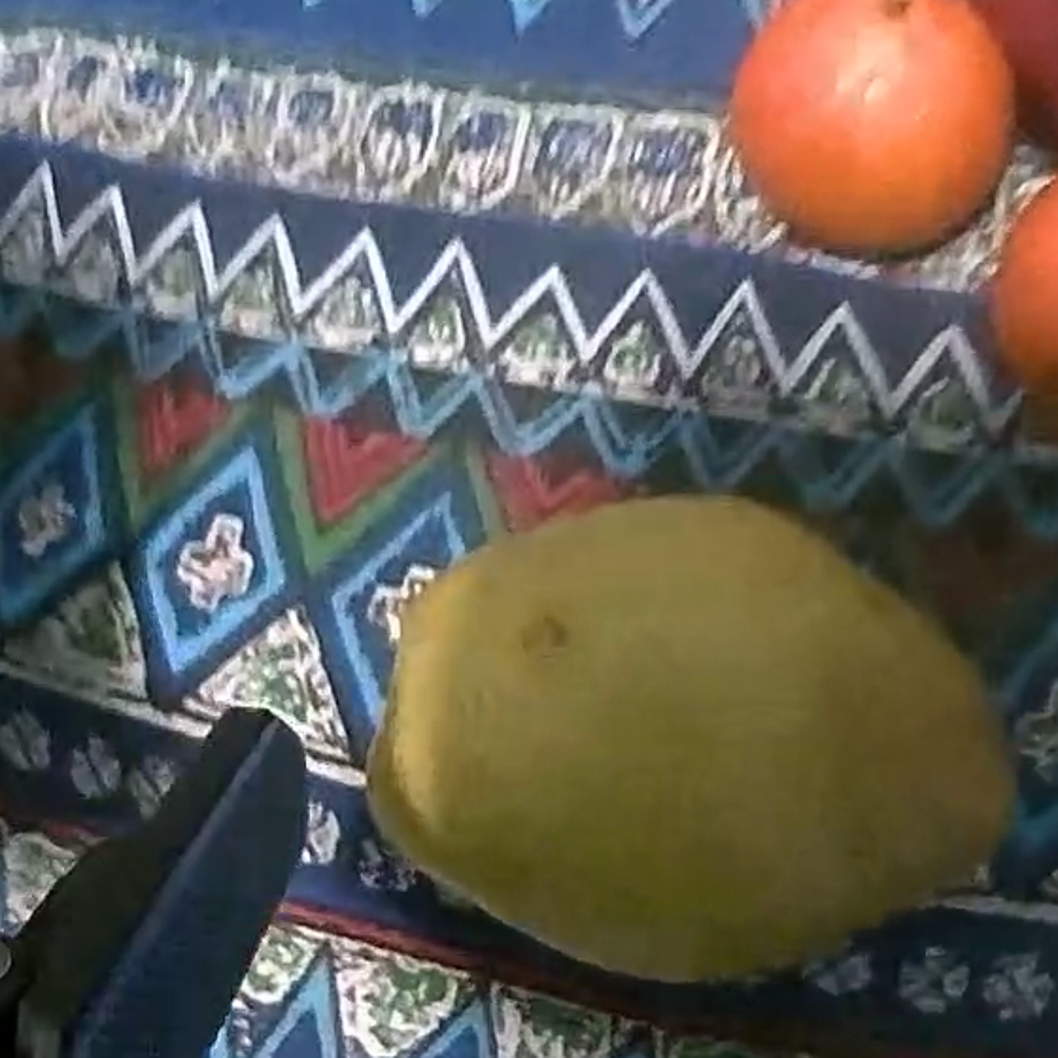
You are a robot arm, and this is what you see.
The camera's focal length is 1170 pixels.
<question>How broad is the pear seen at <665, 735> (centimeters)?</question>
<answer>Best guess: 6.5 cm.</answer>
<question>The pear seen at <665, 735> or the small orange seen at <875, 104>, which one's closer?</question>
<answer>I'd say the pear.</answer>
